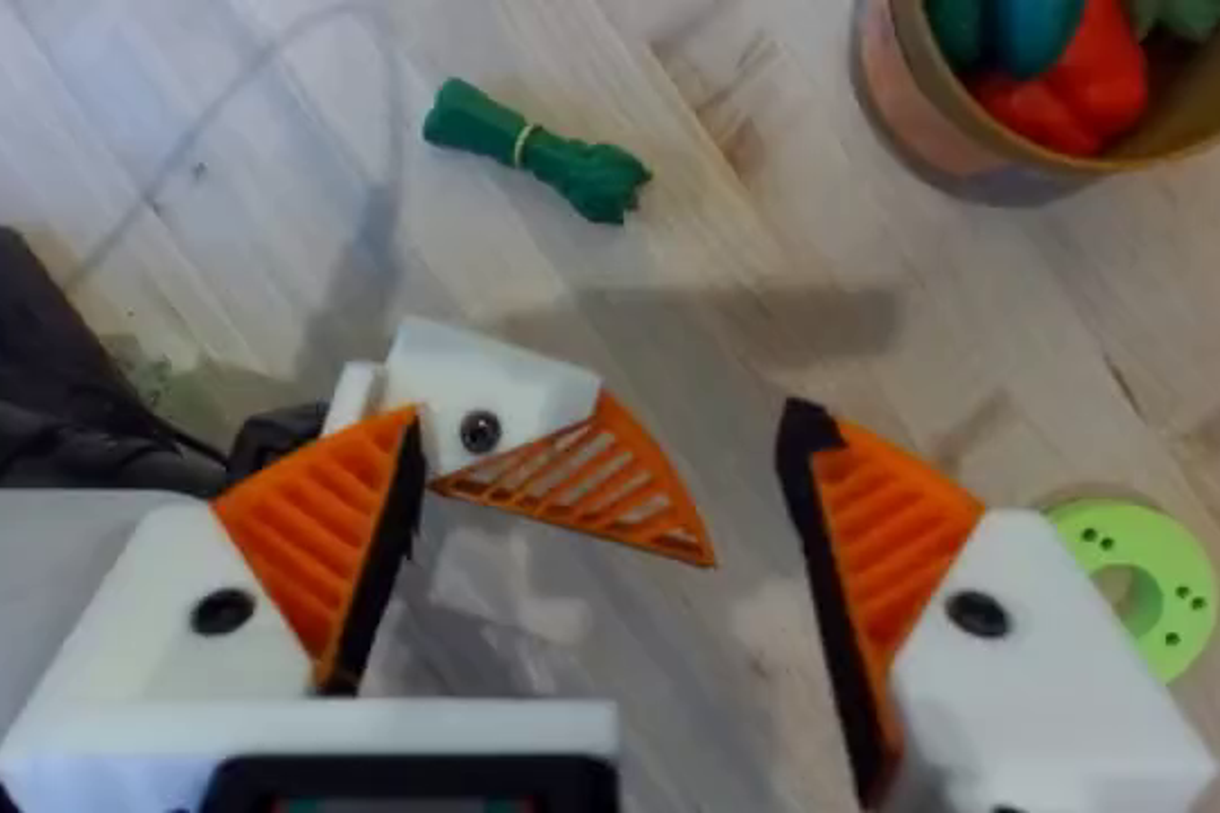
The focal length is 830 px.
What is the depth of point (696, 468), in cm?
38.4
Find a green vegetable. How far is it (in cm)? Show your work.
Location: (536, 154)
Edges: (434, 101), (636, 198)
Span in pixels = √((636 − 434)² + (198 − 101)²) = 224 px
Real span ≈ 9.5 cm
Depth = focal length × real span / span in pixels = 830 × 9.5 / 224 = 35.2 cm
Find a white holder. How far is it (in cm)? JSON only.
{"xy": [480, 400], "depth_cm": 20.4}
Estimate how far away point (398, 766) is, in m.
0.112
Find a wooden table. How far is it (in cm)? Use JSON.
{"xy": [1200, 342], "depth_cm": 36.9}
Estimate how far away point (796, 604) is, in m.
0.389
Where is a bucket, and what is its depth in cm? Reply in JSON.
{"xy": [1044, 80], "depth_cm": 30.4}
